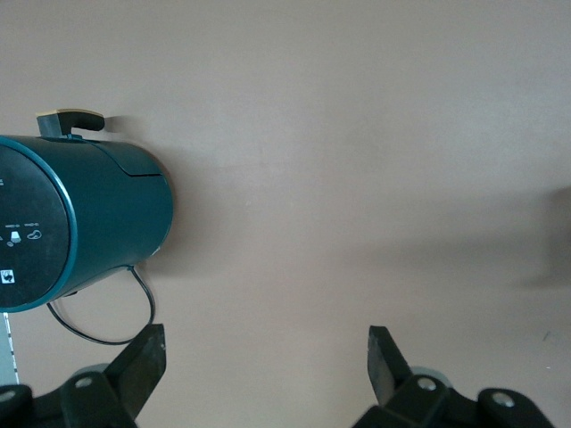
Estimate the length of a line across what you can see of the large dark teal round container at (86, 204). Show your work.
Physical size ≈ 20.7 cm
Edges: (86, 140), (86, 285)
Size in the image = 285 - 140 = 145 px
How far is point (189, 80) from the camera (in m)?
0.603
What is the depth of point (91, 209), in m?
0.415
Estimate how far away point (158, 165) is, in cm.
62.8
